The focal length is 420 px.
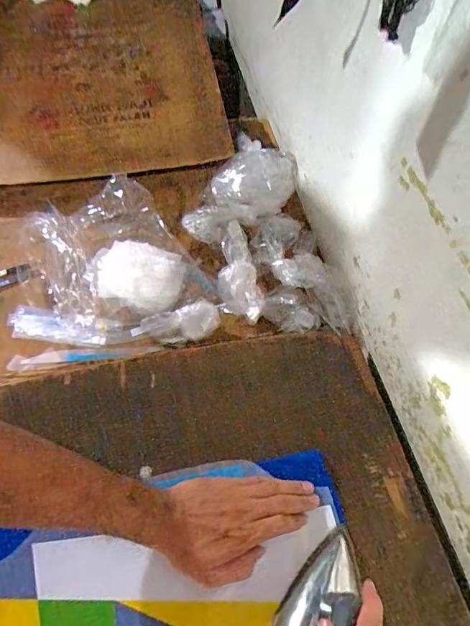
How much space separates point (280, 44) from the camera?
0.797 m

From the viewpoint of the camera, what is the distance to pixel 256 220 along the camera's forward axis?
691 mm

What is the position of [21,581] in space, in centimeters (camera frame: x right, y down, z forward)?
(-21.7, 27.3, 43.0)

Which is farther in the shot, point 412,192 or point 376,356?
point 376,356

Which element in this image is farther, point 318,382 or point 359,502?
point 318,382

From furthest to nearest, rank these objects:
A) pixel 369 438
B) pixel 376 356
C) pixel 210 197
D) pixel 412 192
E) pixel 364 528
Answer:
pixel 210 197, pixel 376 356, pixel 369 438, pixel 364 528, pixel 412 192

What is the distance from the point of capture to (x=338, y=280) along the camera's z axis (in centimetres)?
61.3

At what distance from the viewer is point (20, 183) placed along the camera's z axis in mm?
704

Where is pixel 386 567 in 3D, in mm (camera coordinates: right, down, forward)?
(160, 269, 449)

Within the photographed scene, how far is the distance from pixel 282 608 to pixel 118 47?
970mm

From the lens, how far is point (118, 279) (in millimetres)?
635

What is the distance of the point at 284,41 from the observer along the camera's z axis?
0.780 metres

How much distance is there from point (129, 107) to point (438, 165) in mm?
590

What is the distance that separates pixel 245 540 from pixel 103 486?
15.0 centimetres

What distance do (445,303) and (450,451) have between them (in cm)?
16.1

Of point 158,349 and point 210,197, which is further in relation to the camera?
point 210,197

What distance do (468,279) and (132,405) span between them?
39.5 centimetres

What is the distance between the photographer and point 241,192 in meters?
0.700

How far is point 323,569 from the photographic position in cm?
43.3

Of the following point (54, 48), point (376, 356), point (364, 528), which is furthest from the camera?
point (54, 48)

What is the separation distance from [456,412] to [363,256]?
22.2 cm

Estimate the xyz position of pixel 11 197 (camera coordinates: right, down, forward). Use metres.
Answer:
(-0.365, -0.190, 0.694)

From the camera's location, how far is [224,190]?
2.300ft
